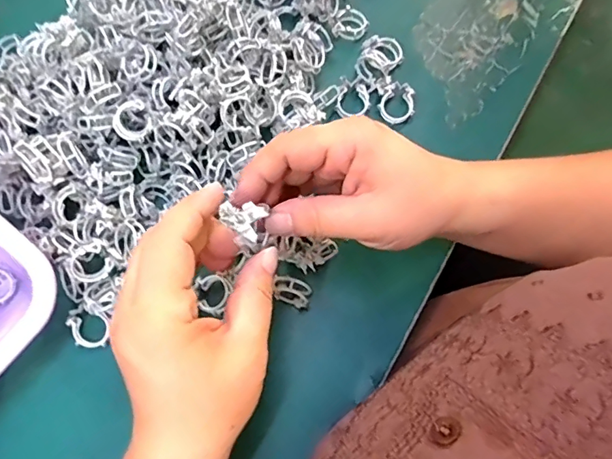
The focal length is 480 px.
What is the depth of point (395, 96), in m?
0.355
